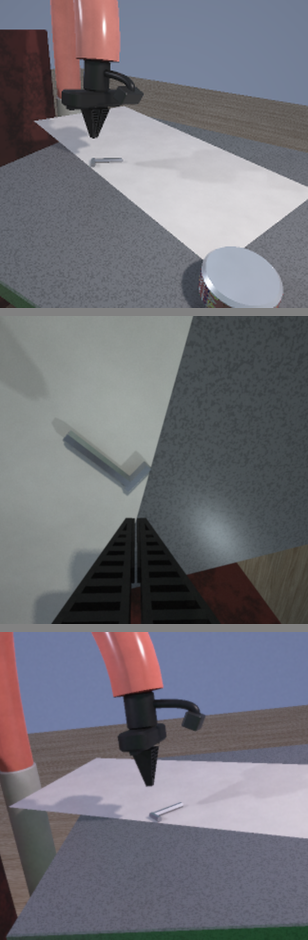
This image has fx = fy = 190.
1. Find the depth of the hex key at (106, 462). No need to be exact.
139 mm from the camera.
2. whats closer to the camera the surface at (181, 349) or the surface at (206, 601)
The surface at (181, 349) sits closer.
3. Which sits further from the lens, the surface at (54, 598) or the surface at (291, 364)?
I'd go with the surface at (54, 598).
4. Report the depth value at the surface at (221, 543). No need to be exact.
It's roughly 214 mm from the lens.
